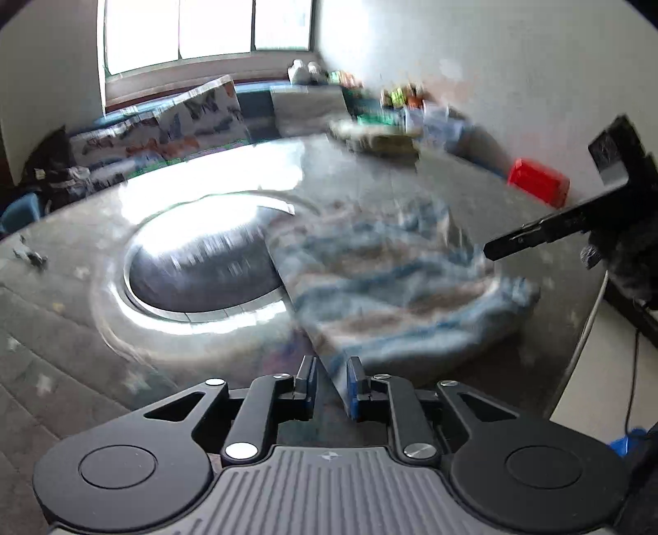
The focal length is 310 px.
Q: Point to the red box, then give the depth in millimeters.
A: (539, 183), 1186 millimetres
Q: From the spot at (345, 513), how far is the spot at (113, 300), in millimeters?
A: 303 millimetres
